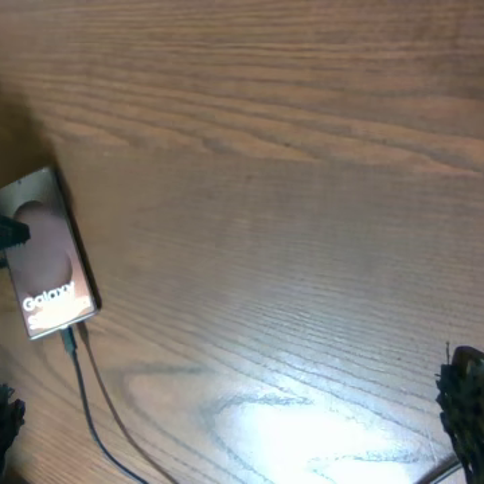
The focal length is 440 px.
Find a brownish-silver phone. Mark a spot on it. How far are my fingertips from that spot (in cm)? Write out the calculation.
Where the fingertips would meet: pixel (210, 399), depth ≈ 9.5 cm
Brownish-silver phone: pixel (55, 295), depth ≈ 43.1 cm
Forward = object depth - fingertip depth = 43.1 - 9.5 = 33.6 cm
Right of the fingertips ≈ -15.3 cm
Down from the fingertips ≈ 2.0 cm
Total distance = √(forward² + right² + down²) = √(33.6² + (-15.3)² + 2.0²) = 37.0 cm
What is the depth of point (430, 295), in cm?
29.1
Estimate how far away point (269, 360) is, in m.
0.342
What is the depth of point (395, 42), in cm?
30.5
